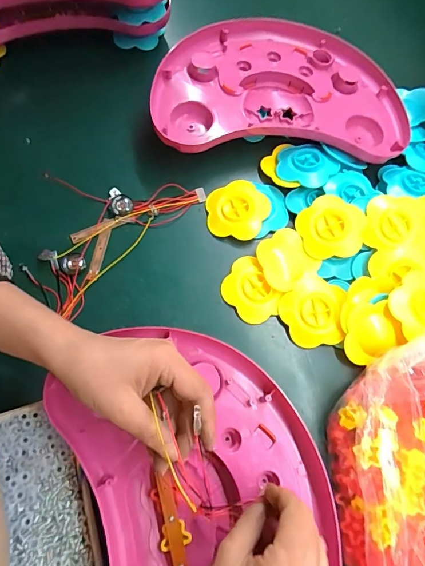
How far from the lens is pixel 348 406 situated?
384mm

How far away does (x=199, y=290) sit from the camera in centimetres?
45.4

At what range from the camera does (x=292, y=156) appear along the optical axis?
0.489 metres

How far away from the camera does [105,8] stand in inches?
18.82

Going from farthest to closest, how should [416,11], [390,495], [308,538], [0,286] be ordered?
[416,11] → [390,495] → [0,286] → [308,538]

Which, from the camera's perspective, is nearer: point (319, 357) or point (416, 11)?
point (319, 357)

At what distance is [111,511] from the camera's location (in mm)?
333

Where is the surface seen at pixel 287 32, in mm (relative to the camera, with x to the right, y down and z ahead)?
(110, -369, 536)

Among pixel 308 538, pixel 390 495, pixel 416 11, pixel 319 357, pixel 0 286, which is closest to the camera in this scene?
pixel 308 538

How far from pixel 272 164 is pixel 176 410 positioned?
341 millimetres

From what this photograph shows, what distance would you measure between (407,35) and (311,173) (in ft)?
1.480

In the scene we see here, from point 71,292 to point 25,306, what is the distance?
0.387 feet

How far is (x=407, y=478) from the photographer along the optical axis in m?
0.364

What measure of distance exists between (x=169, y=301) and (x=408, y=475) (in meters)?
0.295

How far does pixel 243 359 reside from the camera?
378mm

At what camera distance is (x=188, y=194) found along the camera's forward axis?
47.3 centimetres

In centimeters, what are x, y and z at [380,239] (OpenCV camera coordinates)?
(20.2, -5.2, 45.1)

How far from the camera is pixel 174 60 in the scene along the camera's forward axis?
0.483m

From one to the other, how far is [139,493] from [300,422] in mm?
162

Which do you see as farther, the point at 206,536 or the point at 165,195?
the point at 165,195

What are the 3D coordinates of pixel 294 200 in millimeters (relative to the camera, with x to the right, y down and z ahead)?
(107, -108, 483)

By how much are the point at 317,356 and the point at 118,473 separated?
24.0cm
